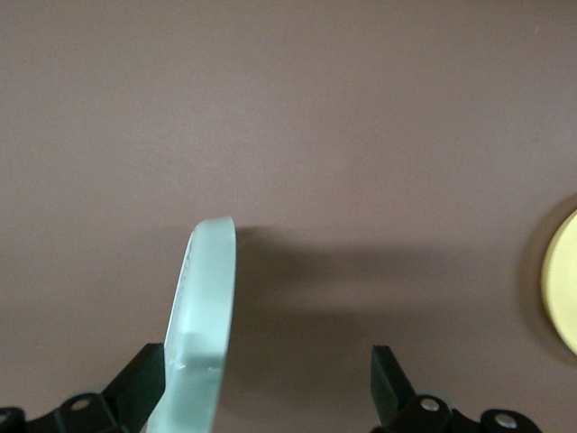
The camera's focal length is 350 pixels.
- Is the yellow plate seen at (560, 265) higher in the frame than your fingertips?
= yes
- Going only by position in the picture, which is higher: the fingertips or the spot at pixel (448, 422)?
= the fingertips
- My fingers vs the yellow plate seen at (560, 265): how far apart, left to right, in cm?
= 25.9 right
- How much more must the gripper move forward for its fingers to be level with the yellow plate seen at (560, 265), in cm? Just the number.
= 15.8
